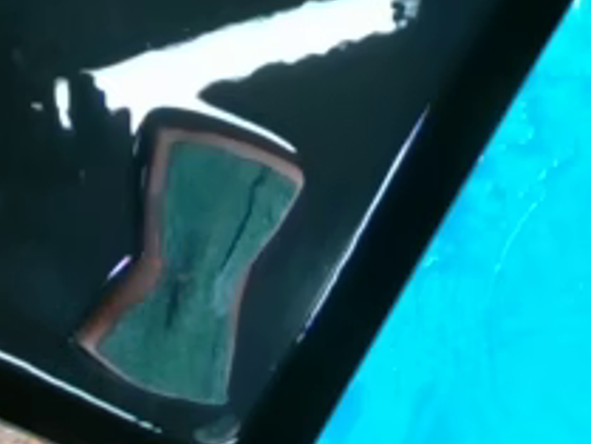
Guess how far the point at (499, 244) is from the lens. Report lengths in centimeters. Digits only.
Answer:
37.8
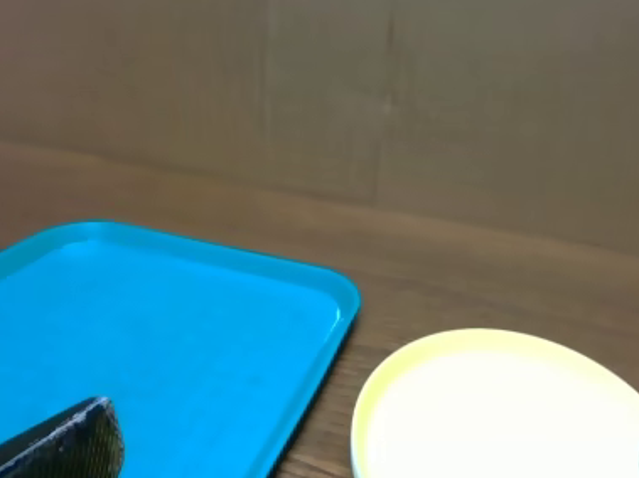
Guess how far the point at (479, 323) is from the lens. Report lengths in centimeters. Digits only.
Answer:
44.3
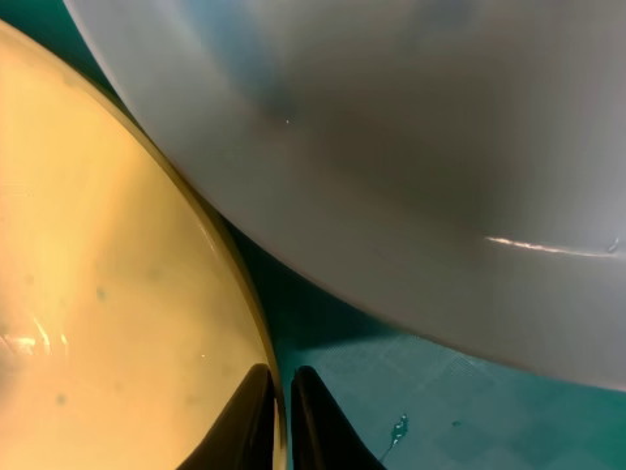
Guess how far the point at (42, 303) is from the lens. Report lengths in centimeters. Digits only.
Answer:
11.4
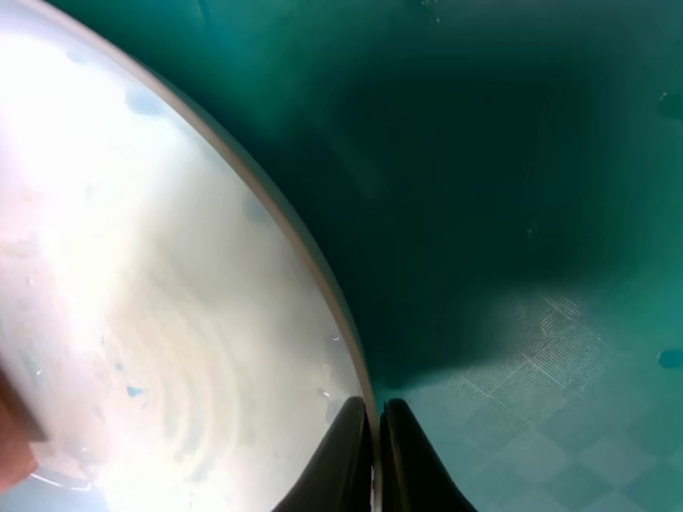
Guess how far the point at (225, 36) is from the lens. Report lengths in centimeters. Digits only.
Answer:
8.6
